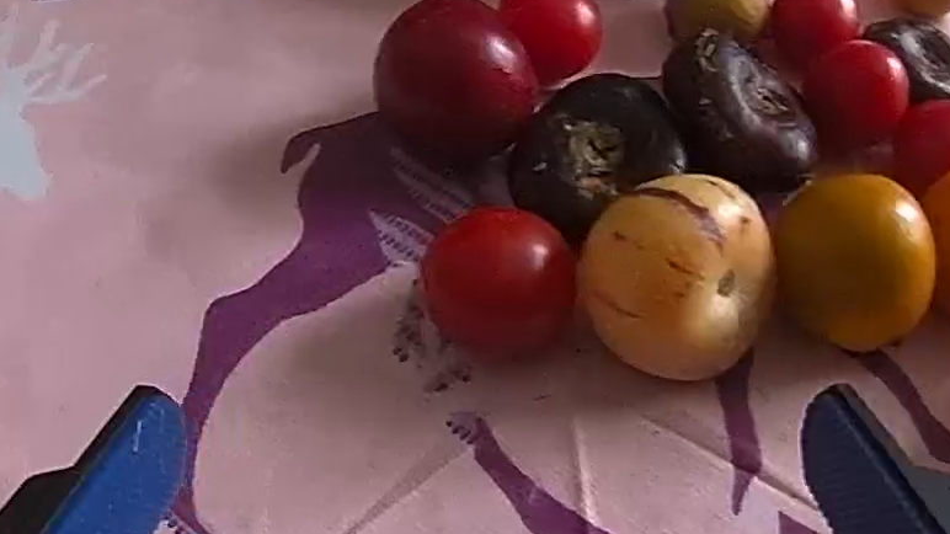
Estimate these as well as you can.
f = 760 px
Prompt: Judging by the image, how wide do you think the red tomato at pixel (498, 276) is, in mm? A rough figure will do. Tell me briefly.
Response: Around 30 millimetres, I'd say.

